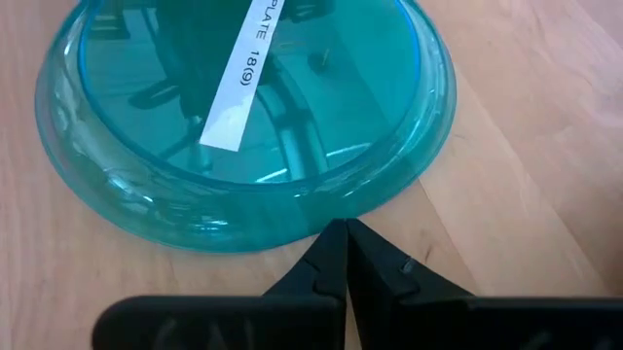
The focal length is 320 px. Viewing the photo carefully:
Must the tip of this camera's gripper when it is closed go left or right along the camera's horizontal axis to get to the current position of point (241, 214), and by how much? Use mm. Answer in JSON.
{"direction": "left", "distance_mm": 35}

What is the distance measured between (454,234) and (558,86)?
0.321 ft

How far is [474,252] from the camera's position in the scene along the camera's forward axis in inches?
4.43

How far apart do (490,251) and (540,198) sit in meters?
0.033

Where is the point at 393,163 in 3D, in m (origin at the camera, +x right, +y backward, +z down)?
(0.030, -0.119, -0.005)

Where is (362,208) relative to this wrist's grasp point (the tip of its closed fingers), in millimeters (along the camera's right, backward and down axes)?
(7, -3, -7)

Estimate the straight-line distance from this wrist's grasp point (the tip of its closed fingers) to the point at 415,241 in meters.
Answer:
0.026

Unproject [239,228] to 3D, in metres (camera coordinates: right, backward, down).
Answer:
(-0.024, -0.104, 0.017)

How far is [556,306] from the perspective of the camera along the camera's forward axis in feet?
0.112

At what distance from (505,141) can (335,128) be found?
7.4 cm

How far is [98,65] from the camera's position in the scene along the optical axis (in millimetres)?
122

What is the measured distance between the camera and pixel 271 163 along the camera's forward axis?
0.370 ft

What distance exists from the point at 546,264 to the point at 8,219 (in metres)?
0.186

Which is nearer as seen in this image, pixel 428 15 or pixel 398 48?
pixel 398 48

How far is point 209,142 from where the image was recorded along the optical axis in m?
0.113

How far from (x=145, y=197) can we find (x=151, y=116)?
0.031 metres

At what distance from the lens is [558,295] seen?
4.28 inches

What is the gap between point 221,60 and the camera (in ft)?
0.413

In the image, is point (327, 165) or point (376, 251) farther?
point (327, 165)

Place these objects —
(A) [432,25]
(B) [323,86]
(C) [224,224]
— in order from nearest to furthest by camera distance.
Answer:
(C) [224,224] < (B) [323,86] < (A) [432,25]

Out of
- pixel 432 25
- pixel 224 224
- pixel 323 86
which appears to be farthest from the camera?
pixel 432 25

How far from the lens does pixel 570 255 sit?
0.115 m

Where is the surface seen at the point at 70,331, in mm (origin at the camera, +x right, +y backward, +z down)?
(-71, -91, 45)

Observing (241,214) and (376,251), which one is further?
(241,214)

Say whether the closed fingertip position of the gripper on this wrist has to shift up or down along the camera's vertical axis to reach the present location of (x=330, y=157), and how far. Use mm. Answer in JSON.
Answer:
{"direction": "up", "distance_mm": 26}

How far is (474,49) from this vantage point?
0.153m

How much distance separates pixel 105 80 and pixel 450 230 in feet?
0.466
